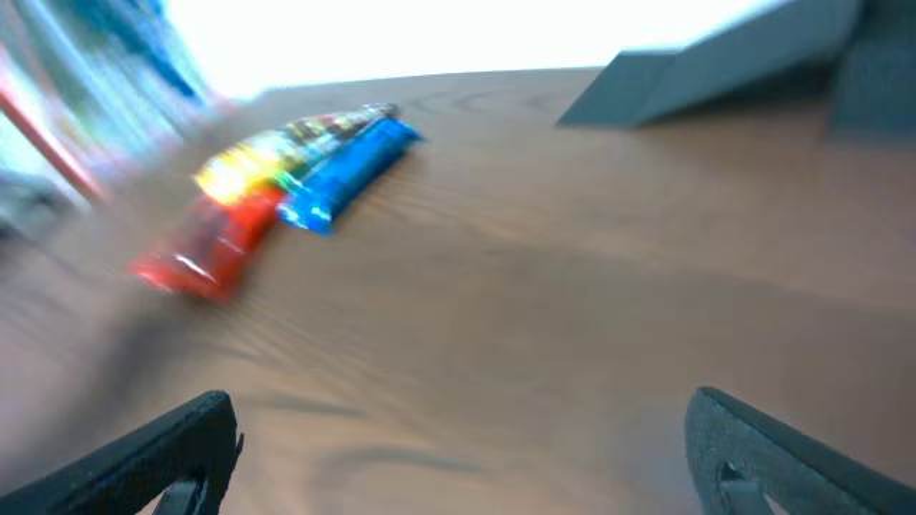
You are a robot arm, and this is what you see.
The lateral shift required before the jaws line up with the shiny red packet at column 195, row 262 is 25 centimeters to the left.
Straight-line range from the fingertips to the blue snack packet at column 312, row 206: 41 centimeters.
Counting only the direction the gripper points, the shiny red packet at column 195, row 262 is ahead of the jaw tips by 32 centimeters.
